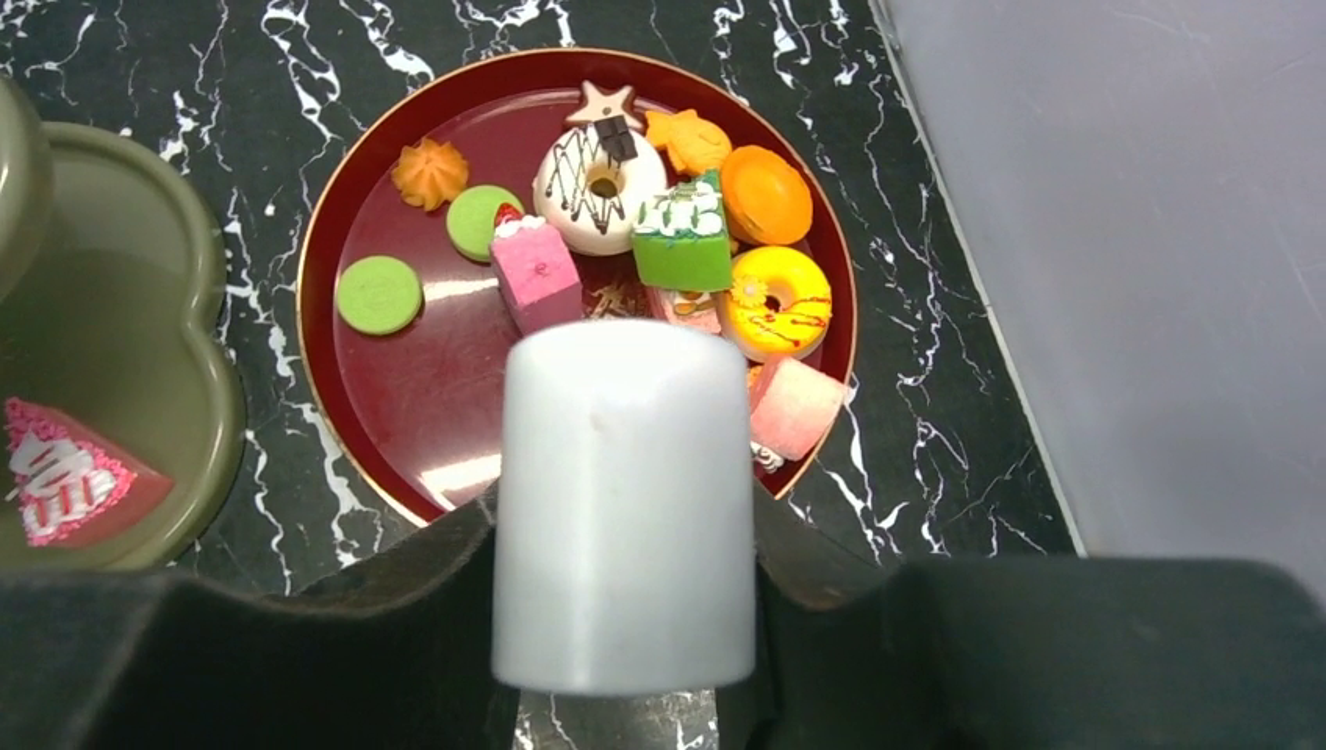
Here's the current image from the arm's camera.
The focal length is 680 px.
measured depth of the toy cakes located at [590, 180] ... 35.3 centimeters
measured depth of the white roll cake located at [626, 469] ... 9.5 centimeters
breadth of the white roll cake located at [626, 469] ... 3.7 centimeters
